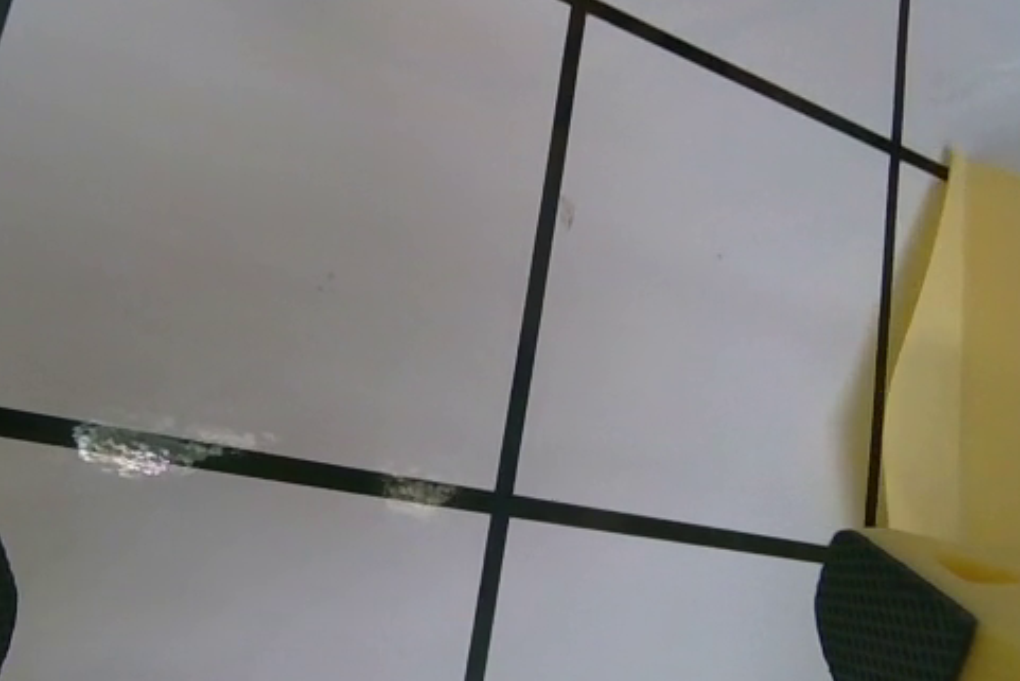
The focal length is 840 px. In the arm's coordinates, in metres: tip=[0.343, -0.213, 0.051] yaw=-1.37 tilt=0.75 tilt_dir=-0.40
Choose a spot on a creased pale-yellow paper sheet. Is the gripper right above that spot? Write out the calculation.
Creased pale-yellow paper sheet: pixel (985, 425)
Where the gripper would land: (284, 512)
Gap right in the image ≈ 0.186 m
Gap up in the image ≈ 0.008 m
Image right, in the arm's axes = (cos(yaw), sin(yaw)) = (cos(-1.37), sin(-1.37)) = (0.199, -0.980)
Image up, in the arm's axes = (-sin(yaw), cos(yaw)) = (0.980, 0.199)
Move = gap right × image right + gap up × image up = 0.186 × (0.199, -0.980) + 0.008 × (0.980, 0.199) = (0.045, -0.181) m
New position = tip + move = (0.343, -0.213) + (0.045, -0.181) = (0.388, -0.394) m
Distance to move = √(0.045² + (-0.181)²) = 0.187 m
Lined up (within 0.02 m)? 0.187 ≥ 0.02, so no
